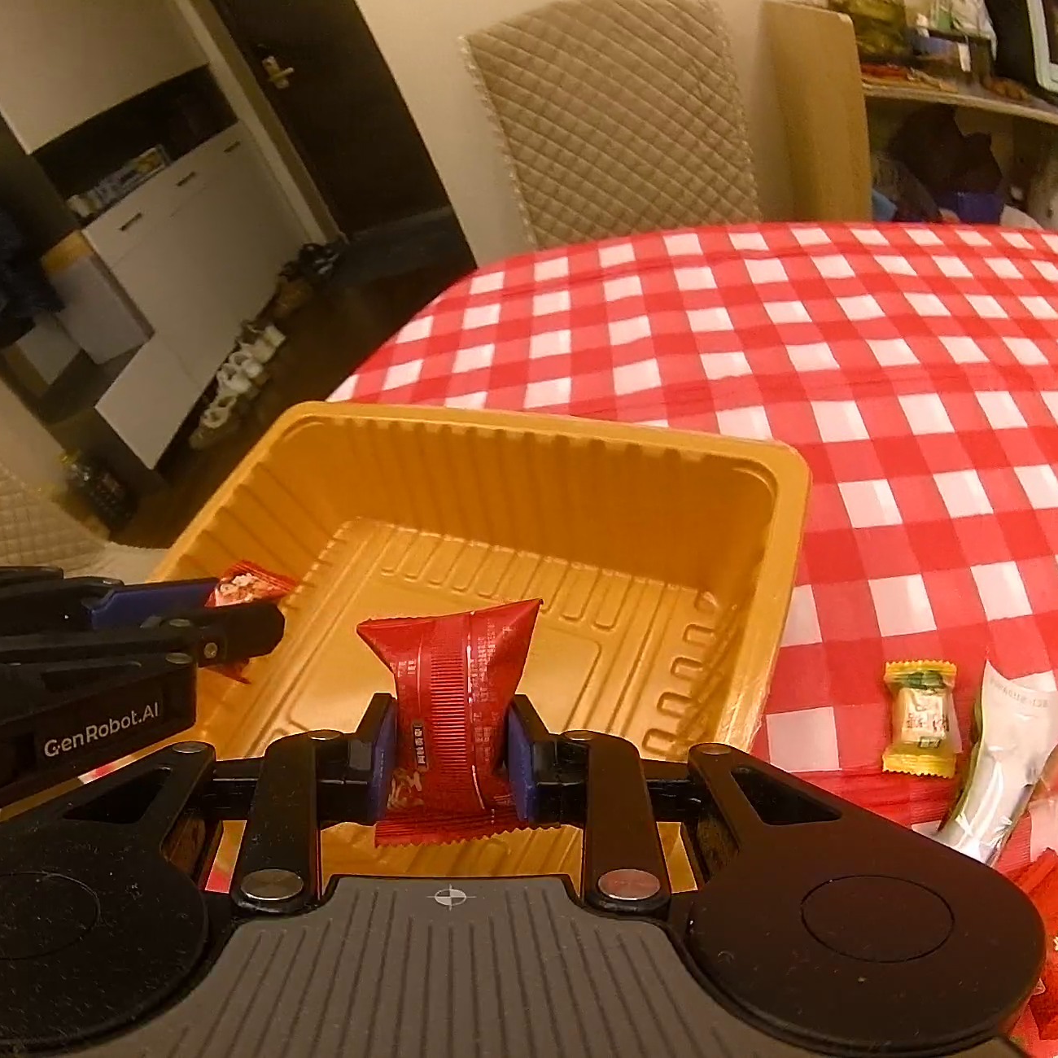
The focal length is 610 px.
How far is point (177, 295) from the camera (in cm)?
194.1
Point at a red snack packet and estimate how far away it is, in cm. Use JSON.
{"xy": [451, 676], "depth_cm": 12.9}
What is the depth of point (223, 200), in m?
2.12
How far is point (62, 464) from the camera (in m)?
1.84
